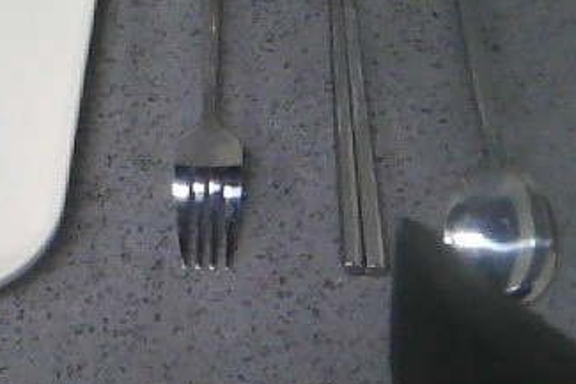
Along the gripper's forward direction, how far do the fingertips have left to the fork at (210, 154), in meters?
approx. 0.187 meters
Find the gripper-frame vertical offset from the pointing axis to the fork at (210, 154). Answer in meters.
down: 0.066 meters
